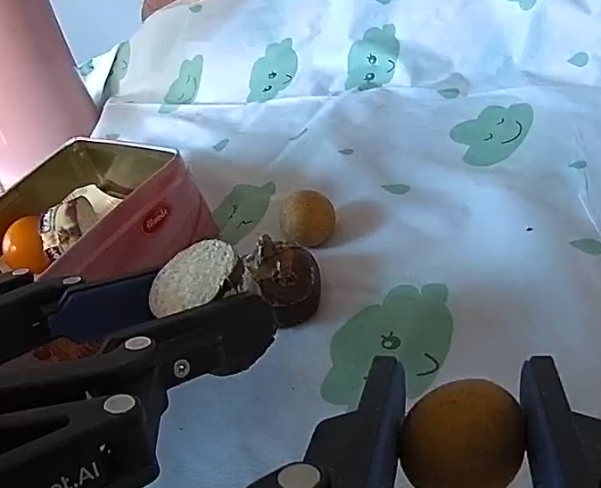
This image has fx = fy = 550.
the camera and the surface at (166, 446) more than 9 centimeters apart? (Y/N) Y
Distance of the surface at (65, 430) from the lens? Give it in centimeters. around 9.4 centimeters
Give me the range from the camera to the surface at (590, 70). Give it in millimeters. around 299 millimeters
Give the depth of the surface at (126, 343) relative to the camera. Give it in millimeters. around 131 millimeters
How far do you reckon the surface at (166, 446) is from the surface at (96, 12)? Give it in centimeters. around 245.3 centimeters
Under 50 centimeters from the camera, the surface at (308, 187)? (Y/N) Y
